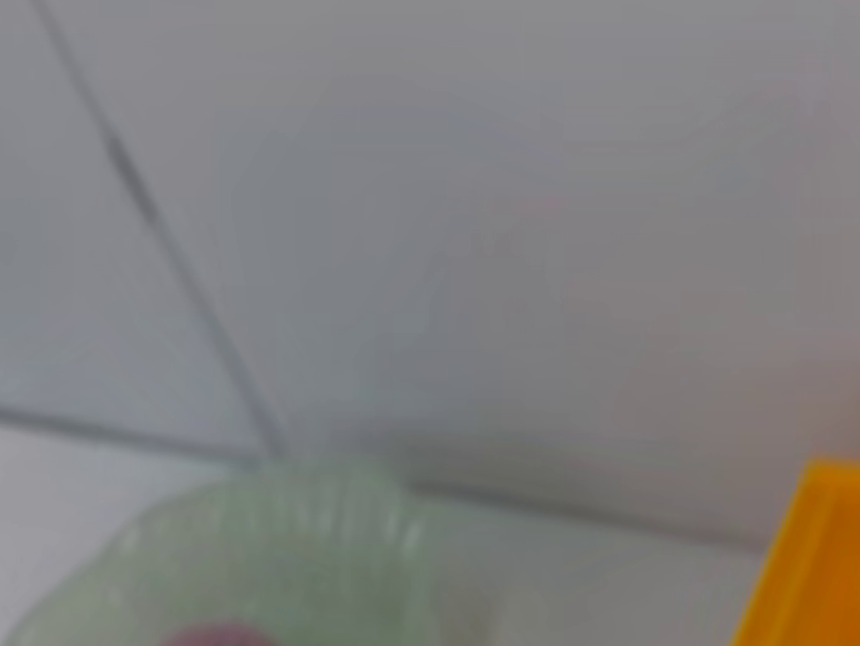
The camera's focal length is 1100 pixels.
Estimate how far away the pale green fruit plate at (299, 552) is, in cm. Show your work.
Physical size: about 18.3 cm
Edge pixels: (36, 608), (427, 573)
Apparent size = sqrt((427 - 36)^2 + (608 - 573)^2) = 393 px
Depth = focal length * physical size / apparent size = 1100 * 18.3 / 393 = 51.2 cm
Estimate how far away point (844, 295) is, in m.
0.407
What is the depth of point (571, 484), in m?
0.550
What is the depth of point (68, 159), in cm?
57.3
